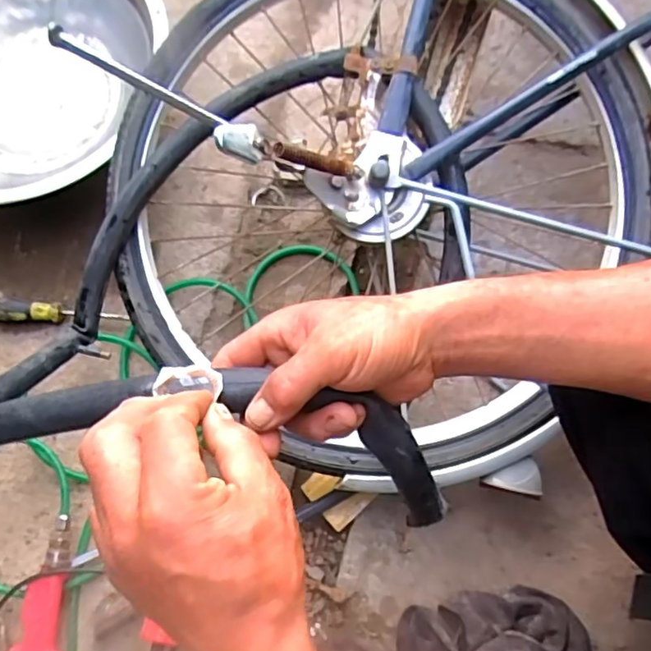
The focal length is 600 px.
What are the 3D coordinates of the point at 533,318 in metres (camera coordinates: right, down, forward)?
(0.117, -0.003, 0.342)

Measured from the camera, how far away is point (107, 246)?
59.4 centimetres

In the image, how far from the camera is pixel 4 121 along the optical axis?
2.458 feet

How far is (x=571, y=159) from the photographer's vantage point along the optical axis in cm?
79.2

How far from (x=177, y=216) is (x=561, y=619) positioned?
62.0 cm

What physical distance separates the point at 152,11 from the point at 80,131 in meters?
0.169

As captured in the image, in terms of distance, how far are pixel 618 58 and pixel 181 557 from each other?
0.620m

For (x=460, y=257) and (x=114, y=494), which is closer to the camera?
(x=114, y=494)

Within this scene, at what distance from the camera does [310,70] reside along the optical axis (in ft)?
1.992

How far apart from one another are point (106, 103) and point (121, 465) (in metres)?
0.625

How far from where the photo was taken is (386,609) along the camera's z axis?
610 millimetres

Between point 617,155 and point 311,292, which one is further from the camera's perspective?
point 311,292

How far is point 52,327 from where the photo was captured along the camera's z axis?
2.273 feet

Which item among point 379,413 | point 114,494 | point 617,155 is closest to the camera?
point 114,494

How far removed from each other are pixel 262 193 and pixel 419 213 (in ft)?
0.868

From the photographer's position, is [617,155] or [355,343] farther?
[617,155]

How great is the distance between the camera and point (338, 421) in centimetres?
33.0

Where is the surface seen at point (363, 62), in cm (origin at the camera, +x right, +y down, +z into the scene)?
(3.5, -25.2, 59.1)

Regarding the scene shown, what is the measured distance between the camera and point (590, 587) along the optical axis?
2.035 ft

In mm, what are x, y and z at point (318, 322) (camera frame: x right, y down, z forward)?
(-4, -1, 334)

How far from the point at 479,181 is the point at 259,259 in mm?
295

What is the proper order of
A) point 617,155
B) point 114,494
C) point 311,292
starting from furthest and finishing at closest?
point 311,292 > point 617,155 > point 114,494

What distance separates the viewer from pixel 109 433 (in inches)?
10.87
